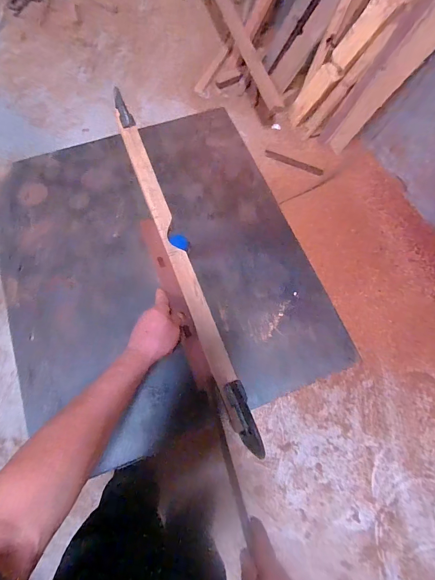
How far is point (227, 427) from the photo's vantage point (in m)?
0.462

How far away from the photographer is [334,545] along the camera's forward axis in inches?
45.68

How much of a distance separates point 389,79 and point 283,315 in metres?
1.339

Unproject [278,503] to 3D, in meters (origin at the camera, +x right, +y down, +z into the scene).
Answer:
(0.211, 0.758, 1.161)

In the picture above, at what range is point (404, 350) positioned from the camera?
139.2 cm

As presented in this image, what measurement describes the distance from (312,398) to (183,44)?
2.224m

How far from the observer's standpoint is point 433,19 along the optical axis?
111.6cm

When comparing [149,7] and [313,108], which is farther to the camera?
[149,7]

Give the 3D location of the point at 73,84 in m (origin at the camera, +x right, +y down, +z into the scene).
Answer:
(-0.875, -1.251, 1.728)

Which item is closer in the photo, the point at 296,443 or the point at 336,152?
the point at 296,443

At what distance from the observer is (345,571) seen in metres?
1.139

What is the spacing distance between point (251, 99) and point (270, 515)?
6.551ft

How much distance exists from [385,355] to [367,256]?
0.478m

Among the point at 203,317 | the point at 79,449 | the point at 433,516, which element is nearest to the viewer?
the point at 79,449

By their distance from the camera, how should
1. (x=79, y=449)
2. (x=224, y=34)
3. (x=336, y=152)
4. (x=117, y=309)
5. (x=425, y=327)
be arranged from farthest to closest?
(x=224, y=34)
(x=336, y=152)
(x=425, y=327)
(x=117, y=309)
(x=79, y=449)

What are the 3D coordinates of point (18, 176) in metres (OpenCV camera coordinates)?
(-0.417, -0.237, 0.593)

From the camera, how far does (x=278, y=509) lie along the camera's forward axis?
115.9 cm

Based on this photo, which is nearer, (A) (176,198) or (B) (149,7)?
(A) (176,198)

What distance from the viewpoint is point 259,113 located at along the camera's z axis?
1.698 meters

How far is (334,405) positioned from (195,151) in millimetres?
1116

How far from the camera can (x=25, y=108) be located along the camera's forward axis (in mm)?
1616

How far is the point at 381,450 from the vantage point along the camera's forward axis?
4.164 ft

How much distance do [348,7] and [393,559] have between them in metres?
2.148
